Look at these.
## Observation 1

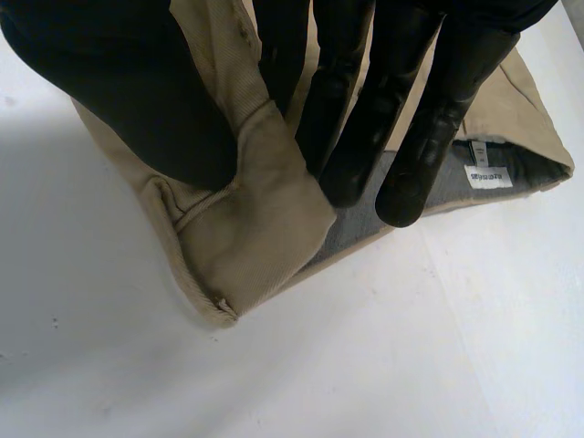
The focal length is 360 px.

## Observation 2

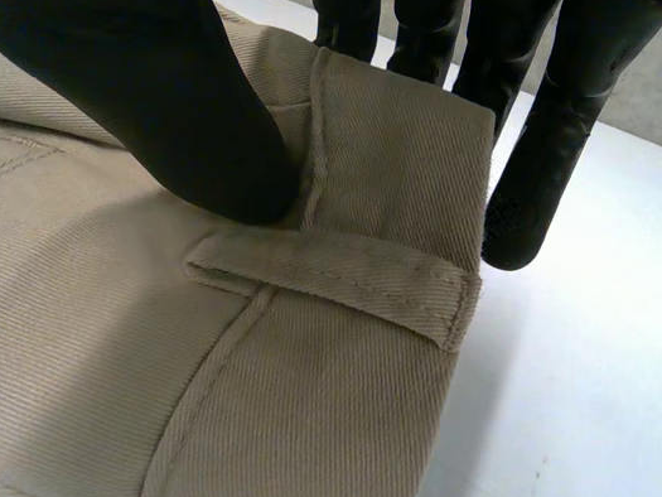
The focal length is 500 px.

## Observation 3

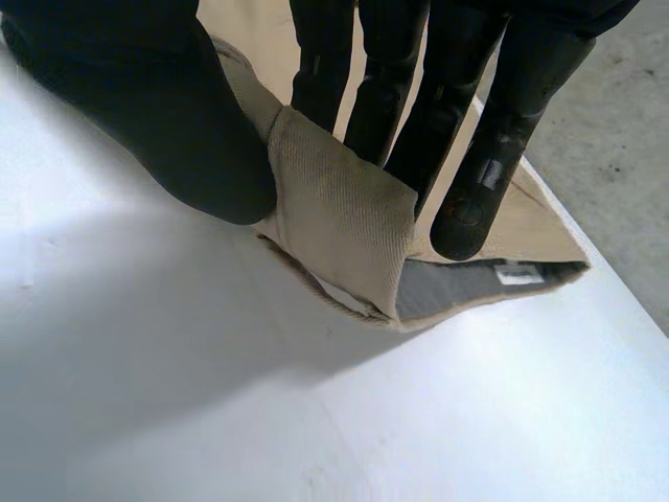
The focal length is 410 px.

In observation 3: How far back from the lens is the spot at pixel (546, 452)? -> 22.7 cm
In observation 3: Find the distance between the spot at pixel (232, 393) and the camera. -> 14.9 cm
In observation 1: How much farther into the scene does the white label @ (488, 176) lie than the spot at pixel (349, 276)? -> 8.3 cm
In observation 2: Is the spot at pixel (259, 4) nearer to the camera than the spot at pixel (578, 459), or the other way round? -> the spot at pixel (578, 459)
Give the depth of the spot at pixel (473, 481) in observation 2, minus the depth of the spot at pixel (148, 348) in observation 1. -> 2.0 cm
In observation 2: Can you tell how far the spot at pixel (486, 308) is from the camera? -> 21.6 cm
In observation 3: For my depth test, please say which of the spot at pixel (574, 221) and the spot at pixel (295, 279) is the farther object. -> the spot at pixel (574, 221)
